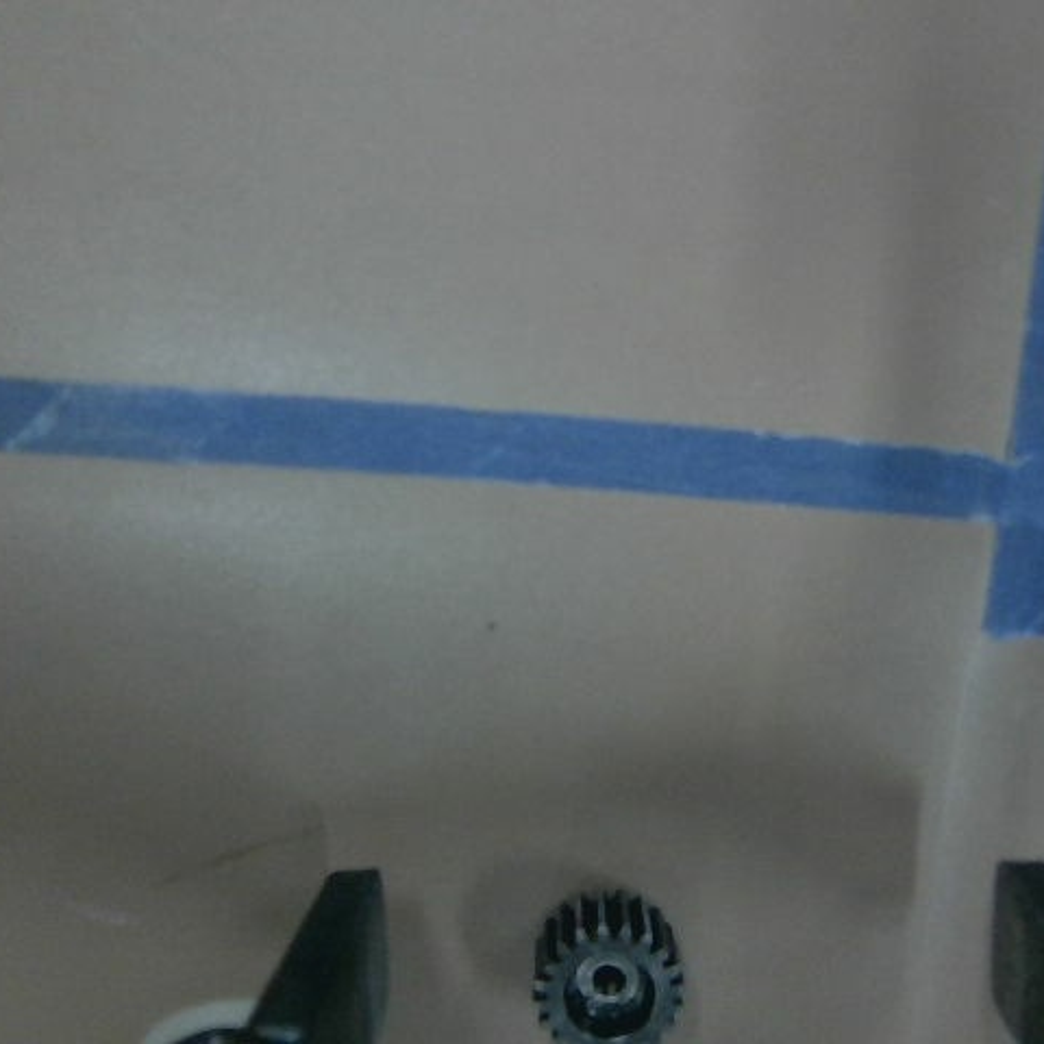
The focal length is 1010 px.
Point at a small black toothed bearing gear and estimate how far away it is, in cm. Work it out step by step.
Location: (610, 977)
Endpoints: (536, 967), (681, 967)
Apparent size = 681 − 536 = 145 px
Real size ≈ 2.1 cm
Depth = focal length × real size ÷ apparent size = 1010 × 2.1 ÷ 145 = 14.6 cm
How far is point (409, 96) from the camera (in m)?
0.135
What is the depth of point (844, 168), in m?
0.138
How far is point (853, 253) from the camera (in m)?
0.140
